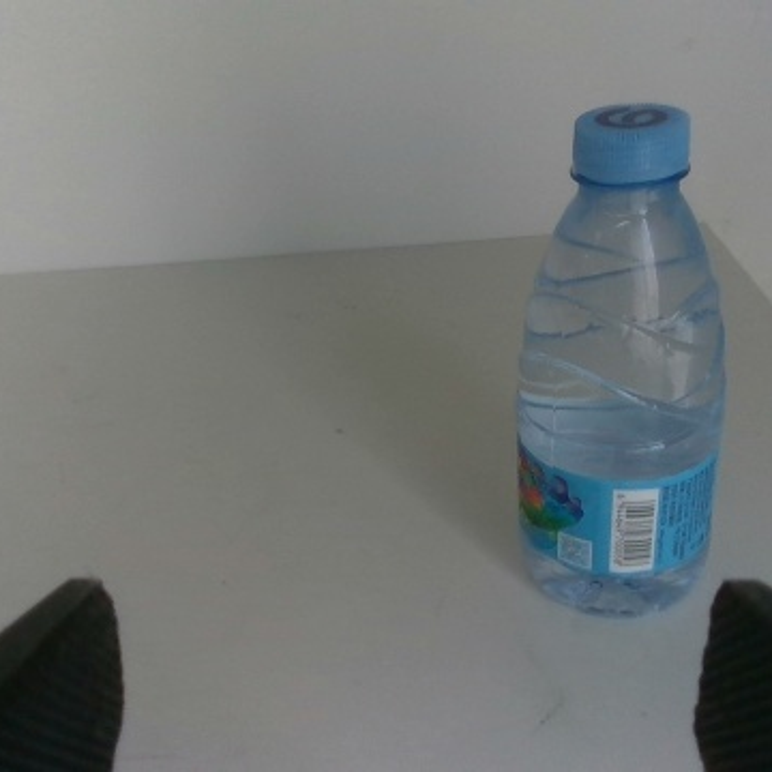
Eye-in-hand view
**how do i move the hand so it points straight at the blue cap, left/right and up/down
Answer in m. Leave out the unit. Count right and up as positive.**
[0.066, 0.042]

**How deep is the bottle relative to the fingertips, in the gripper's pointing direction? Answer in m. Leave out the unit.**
0.178

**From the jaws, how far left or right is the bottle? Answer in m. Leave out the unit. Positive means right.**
0.072

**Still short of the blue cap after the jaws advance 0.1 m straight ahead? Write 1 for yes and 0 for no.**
1

